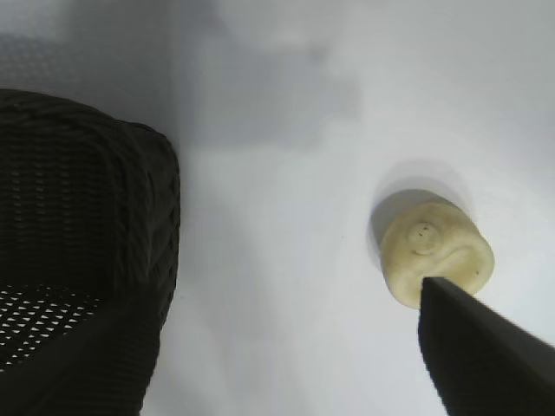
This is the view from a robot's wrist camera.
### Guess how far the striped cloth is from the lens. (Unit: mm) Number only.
not in the image

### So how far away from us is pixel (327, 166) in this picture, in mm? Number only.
302

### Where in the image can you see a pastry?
(434, 247)

